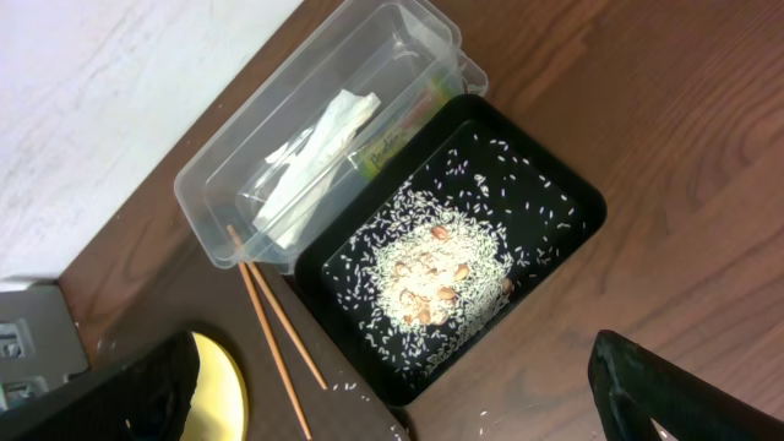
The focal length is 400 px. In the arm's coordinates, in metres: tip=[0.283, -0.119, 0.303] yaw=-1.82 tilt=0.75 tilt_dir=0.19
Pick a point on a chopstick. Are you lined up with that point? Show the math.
Chopstick: at (316, 375)
Going straight down, the gripper lands at: (509, 326)
Offset right in the picture ≈ -0.205 m
Offset up in the picture ≈ -0.056 m
Picture right, in the arm's axes = (cos(yaw), sin(yaw)) = (cos(-1.82), sin(-1.82)) = (-0.247, -0.969)
Picture up, in the arm's axes = (-sin(yaw), cos(yaw)) = (0.969, -0.247)
Move = offset right × picture right + offset up × picture up = -0.205 × (-0.247, -0.969) + (-0.056) × (0.969, -0.247) = (-0.004, 0.212) m
Goal = tip + move = (0.283, -0.119) + (-0.004, 0.212) = (0.279, 0.093) m
Length of the move = √((-0.004)² + 0.212²) = 0.212 m
Lined up (within 0.02 m)? 0.212 ≥ 0.02, so no
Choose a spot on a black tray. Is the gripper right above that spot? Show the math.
Black tray: at (469, 123)
Going straight down, the gripper lands at: (509, 326)
Offset right in the picture ≈ -0.029 m
Offset up in the picture ≈ 0.210 m
Picture right, in the arm's axes = (cos(yaw), sin(yaw)) = (cos(-1.82), sin(-1.82)) = (-0.247, -0.969)
Picture up, in the arm's axes = (-sin(yaw), cos(yaw)) = (0.969, -0.247)
Move = offset right × picture right + offset up × picture up = -0.029 × (-0.247, -0.969) + 0.210 × (0.969, -0.247) = (0.211, -0.024) m
Goal = tip + move = (0.283, -0.119) + (0.211, -0.024) = (0.494, -0.143) m
Length of the move = √(0.211² + (-0.024)²) = 0.212 m
Lined up (within 0.02 m)? 0.212 ≥ 0.02, so no
